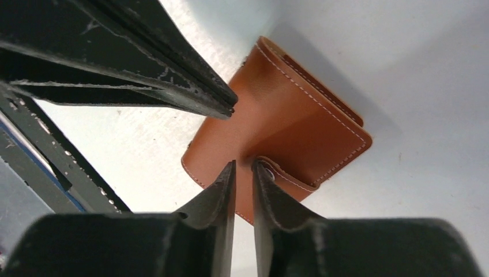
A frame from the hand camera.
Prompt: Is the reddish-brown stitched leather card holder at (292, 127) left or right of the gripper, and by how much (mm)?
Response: 26 millimeters right.

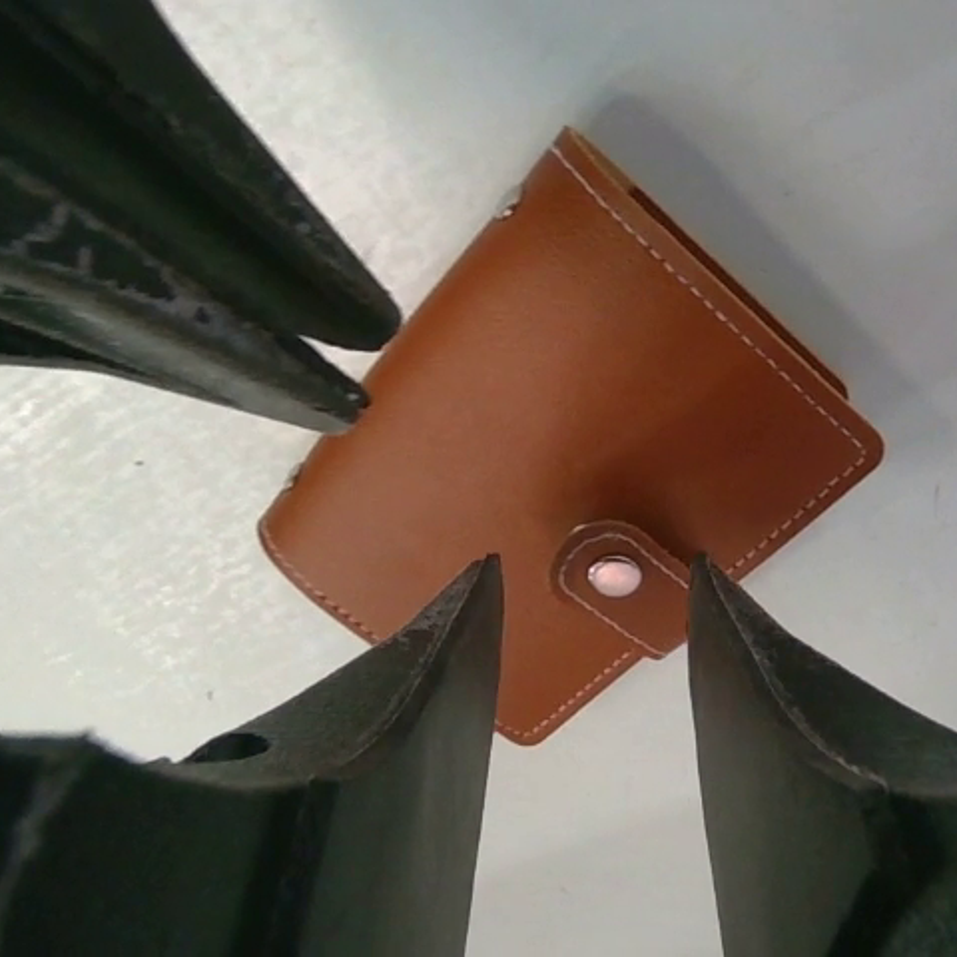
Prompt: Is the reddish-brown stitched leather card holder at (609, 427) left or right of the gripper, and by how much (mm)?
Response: 3 millimeters right.

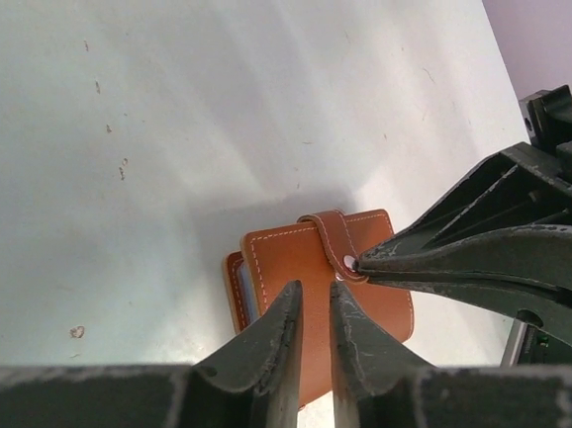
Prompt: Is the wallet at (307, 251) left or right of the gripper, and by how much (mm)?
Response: 4 millimeters left.

